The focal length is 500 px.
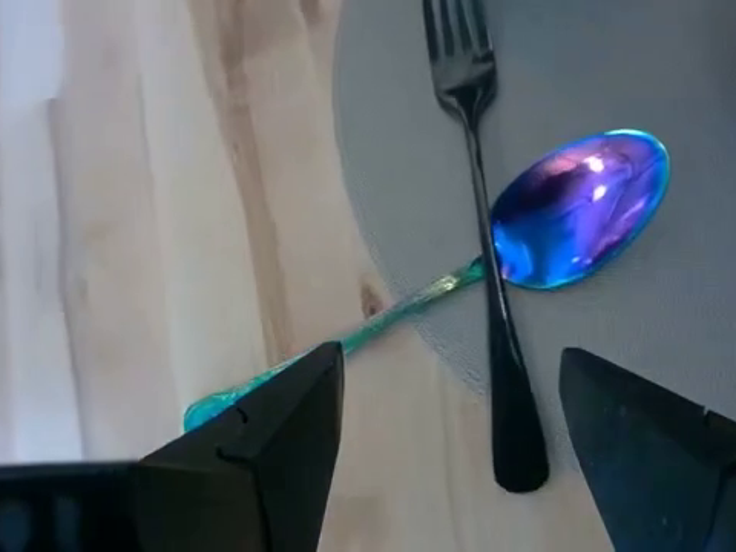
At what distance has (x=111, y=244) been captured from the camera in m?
0.24

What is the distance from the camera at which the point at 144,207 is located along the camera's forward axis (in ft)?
0.79

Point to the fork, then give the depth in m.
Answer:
[497,301], 0.178 m

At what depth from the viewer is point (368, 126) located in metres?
0.21

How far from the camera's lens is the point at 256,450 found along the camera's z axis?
0.209ft

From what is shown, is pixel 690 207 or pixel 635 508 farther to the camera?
pixel 690 207

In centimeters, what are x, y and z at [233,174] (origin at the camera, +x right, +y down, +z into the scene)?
(-5.9, -4.5, 22.7)

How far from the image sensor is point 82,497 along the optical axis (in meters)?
0.04

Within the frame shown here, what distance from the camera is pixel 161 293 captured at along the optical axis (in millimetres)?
228

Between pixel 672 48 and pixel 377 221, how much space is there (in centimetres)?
12.9

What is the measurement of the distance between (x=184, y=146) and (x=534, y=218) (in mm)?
166

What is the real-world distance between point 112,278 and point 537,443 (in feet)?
0.65

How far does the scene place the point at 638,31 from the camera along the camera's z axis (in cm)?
18.0

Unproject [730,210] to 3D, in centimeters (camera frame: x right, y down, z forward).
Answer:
(12.5, -2.3, 15.9)

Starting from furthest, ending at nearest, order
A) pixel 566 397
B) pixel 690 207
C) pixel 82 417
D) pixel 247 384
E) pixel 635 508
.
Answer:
1. pixel 82 417
2. pixel 247 384
3. pixel 690 207
4. pixel 566 397
5. pixel 635 508

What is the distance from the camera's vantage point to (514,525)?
16.5cm

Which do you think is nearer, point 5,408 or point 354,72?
point 354,72

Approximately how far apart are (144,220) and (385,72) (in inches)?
5.05
